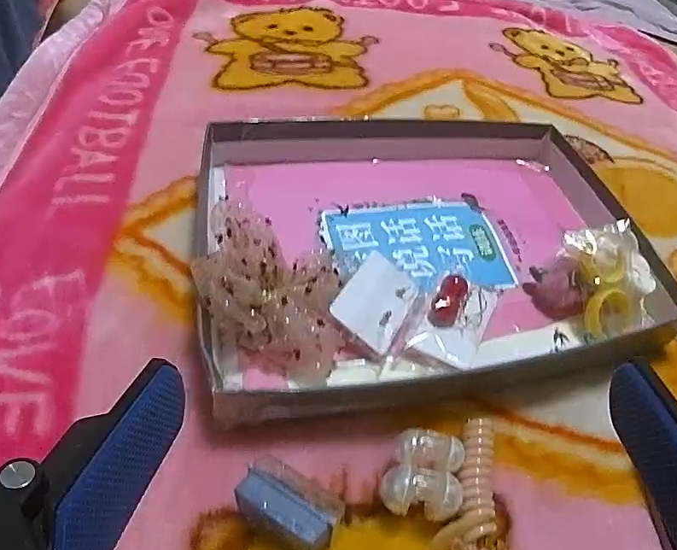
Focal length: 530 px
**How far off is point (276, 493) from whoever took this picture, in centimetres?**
20.8 cm

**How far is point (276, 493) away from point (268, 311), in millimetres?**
103 mm

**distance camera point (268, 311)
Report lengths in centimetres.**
28.0 cm

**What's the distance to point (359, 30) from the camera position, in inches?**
23.7 in

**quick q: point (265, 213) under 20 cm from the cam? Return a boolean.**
false

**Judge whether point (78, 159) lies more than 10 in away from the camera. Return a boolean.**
true

